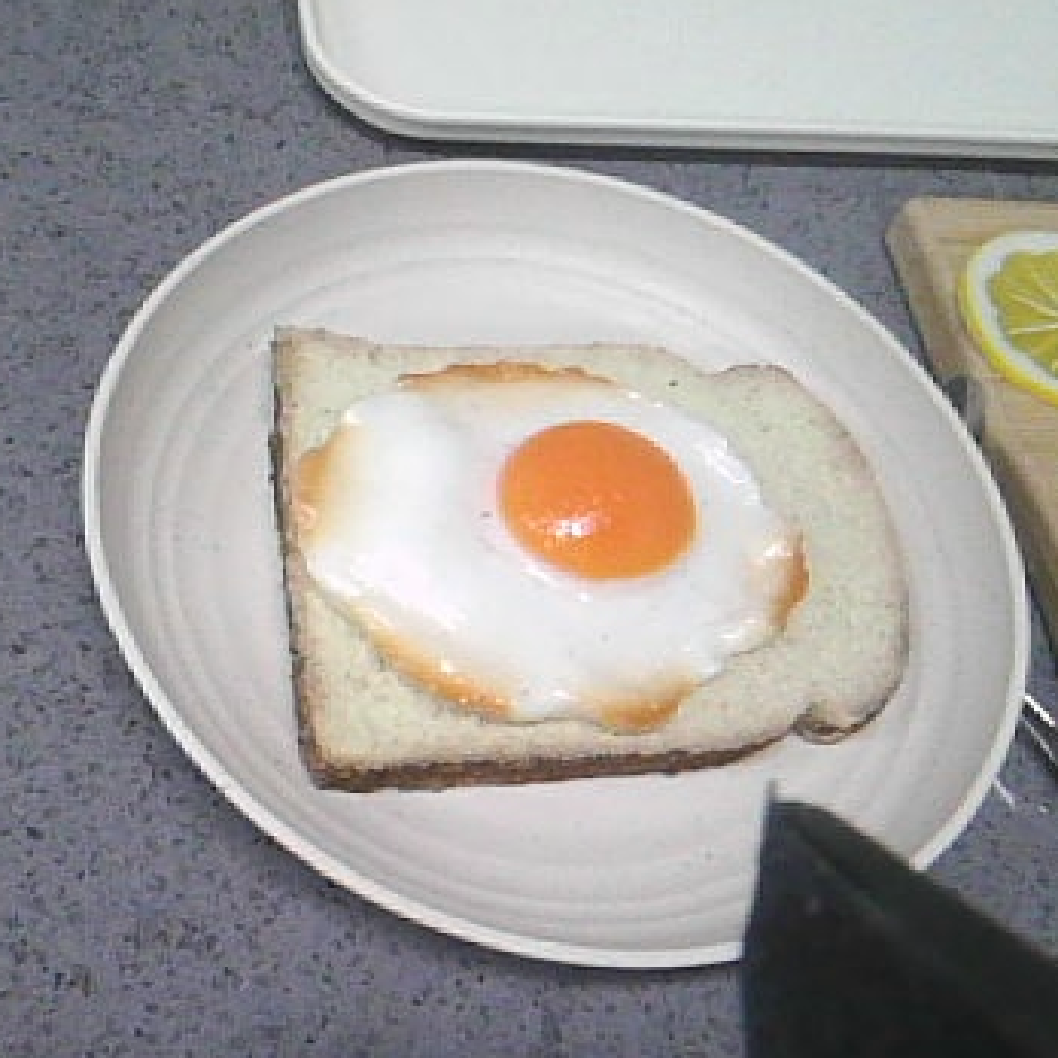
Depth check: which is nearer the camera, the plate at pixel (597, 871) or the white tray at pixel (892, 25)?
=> The plate is the nearer one.
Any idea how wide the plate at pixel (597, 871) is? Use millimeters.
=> About 194 mm across.
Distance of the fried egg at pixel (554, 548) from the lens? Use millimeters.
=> Estimated at 304 mm.
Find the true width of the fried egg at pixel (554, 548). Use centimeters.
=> It's about 8.9 cm across.
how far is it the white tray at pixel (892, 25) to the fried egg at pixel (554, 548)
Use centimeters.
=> About 26.6 cm apart.
